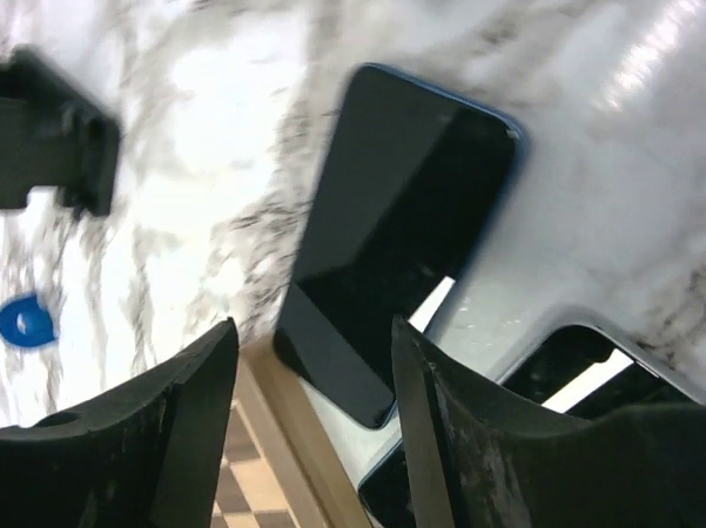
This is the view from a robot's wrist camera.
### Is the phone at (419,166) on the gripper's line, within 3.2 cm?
no

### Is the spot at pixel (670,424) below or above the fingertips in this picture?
below

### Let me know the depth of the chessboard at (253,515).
25.4 cm

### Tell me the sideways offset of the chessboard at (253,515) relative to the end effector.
3.8 cm left

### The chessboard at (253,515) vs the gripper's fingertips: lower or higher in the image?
lower

